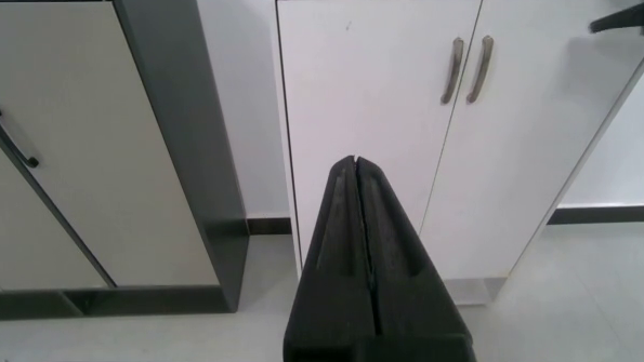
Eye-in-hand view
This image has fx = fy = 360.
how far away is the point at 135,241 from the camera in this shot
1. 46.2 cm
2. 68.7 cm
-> 2
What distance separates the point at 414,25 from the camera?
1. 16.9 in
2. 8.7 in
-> 1
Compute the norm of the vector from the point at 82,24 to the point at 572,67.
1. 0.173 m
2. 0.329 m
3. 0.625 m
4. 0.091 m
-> 3
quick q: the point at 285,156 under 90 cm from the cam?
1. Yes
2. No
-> 1
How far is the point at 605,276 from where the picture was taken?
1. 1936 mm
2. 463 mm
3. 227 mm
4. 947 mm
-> 4
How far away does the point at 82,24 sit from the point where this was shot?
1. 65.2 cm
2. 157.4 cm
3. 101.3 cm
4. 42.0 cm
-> 4
